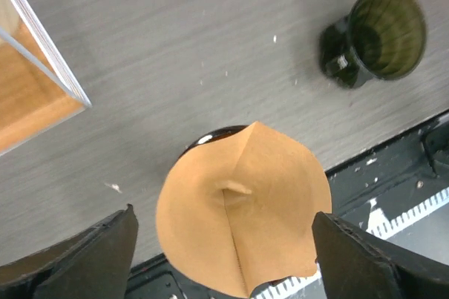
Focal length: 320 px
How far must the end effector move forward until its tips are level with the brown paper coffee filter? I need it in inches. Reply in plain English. 3.0 inches.
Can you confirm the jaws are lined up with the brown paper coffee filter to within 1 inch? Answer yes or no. No
